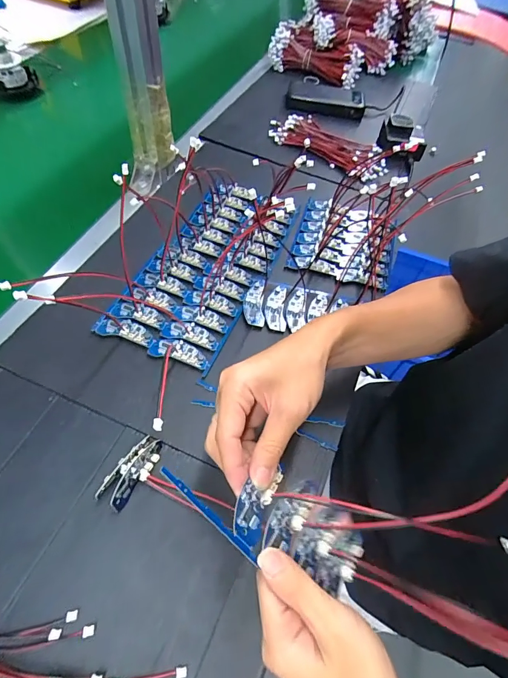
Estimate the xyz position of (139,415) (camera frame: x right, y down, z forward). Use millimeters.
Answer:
(-112, 76, 372)

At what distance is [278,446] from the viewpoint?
267mm

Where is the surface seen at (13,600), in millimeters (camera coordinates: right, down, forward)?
(-182, 199, 290)

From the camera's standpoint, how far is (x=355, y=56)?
2.612ft

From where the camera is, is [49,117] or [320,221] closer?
[320,221]

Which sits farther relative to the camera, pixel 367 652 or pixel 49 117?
pixel 49 117

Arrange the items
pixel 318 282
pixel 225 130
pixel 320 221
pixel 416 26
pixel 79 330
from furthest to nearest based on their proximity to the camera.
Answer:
pixel 416 26, pixel 225 130, pixel 320 221, pixel 318 282, pixel 79 330

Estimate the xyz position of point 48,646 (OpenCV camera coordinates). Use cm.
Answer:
(-14.8, 22.3, 27.6)

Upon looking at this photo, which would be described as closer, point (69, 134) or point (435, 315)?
point (435, 315)

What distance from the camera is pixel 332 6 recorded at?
0.857 m

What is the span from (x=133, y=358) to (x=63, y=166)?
65.3cm

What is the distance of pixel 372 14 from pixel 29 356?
1.015m

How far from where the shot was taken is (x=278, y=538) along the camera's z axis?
25.5 centimetres

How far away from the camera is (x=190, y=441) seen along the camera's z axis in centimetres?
36.6

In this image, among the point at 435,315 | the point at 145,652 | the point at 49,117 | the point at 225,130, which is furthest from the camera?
the point at 49,117

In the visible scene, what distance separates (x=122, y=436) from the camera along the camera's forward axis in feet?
1.189

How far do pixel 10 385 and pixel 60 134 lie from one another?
62.8 cm

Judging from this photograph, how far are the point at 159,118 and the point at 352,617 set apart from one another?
58.4 centimetres

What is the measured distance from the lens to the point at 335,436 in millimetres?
378

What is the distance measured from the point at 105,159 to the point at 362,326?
787 millimetres

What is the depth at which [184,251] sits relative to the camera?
48.9 cm

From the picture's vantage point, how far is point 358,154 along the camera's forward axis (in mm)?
630

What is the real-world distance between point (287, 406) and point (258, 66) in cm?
85.0
